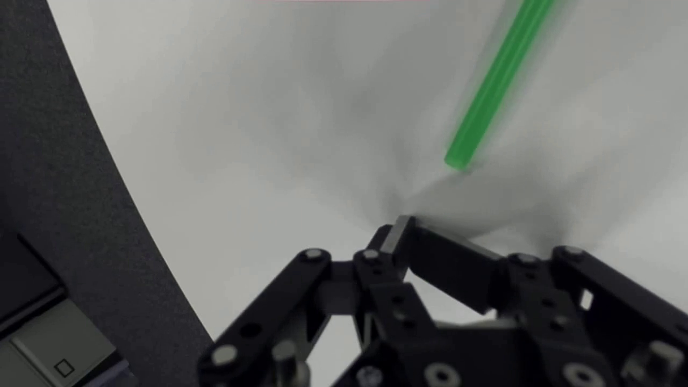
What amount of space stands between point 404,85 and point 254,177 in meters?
0.093

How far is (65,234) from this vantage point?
1.997 metres

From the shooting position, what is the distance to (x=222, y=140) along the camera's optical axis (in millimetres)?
190

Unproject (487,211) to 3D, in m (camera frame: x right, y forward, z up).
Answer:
(0.058, 0.143, -0.007)

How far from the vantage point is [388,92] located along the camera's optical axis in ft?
0.462

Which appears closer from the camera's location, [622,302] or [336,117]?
[622,302]

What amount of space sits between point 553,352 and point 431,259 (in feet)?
0.239

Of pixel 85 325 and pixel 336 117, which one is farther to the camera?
pixel 85 325

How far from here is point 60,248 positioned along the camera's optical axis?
2118 millimetres

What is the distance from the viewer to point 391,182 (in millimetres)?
157

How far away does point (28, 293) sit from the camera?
7.134 feet

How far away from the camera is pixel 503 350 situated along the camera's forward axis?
0.082m

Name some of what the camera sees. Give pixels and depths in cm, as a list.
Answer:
- green straw (497,81): 12.0 cm

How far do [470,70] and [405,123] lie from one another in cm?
3.0

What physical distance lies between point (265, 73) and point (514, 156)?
4.22 inches

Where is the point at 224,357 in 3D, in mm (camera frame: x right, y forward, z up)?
(-25, 82, -37)

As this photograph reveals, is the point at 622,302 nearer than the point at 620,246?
Yes

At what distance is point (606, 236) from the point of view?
12.8 cm
